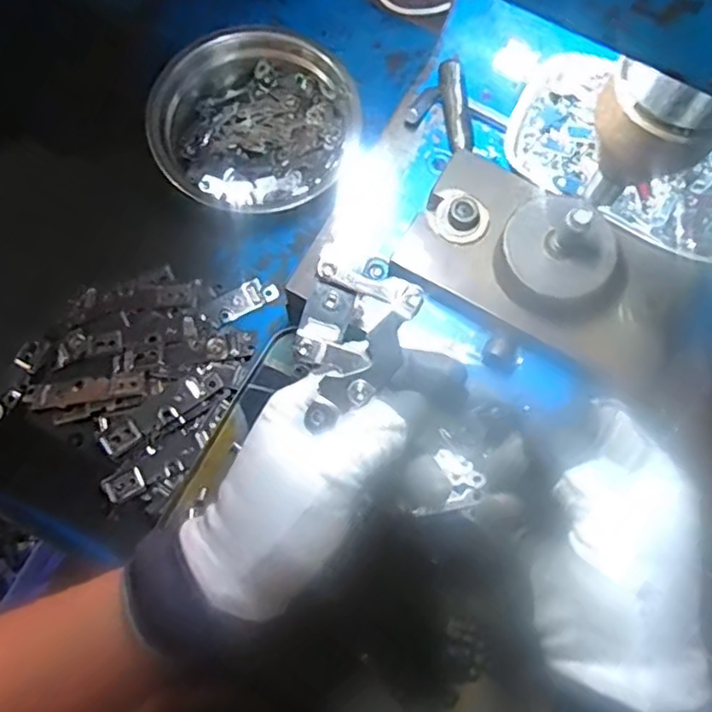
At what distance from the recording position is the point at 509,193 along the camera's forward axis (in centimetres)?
36.7

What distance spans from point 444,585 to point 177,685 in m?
0.16

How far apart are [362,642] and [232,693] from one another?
76 millimetres

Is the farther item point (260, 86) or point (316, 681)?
point (260, 86)

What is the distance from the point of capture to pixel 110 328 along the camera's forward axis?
0.46 meters

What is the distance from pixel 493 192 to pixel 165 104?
25.5cm

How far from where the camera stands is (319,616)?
0.36 metres

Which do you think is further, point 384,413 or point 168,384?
point 168,384

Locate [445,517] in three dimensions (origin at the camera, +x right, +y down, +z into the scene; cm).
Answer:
(5.3, 9.5, 37.9)

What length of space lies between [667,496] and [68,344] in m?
0.39

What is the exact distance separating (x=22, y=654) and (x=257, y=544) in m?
0.13

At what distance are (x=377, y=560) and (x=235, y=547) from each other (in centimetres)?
13.3

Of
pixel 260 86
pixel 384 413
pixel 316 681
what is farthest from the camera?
pixel 260 86

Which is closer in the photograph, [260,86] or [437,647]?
[437,647]

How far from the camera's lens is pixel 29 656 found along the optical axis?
29.3 centimetres

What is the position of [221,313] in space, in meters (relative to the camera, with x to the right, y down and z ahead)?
(-0.097, -0.030, 0.467)

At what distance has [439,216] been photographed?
0.36 meters

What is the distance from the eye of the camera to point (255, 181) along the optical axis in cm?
47.3

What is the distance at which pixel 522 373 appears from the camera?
34.9 centimetres

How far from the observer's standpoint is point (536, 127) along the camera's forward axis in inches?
14.75

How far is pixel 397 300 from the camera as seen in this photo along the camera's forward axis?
280mm

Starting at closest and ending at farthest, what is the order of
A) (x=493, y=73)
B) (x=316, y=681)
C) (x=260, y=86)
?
1. (x=316, y=681)
2. (x=493, y=73)
3. (x=260, y=86)

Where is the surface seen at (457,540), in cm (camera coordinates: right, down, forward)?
(5.9, 10.8, 37.7)
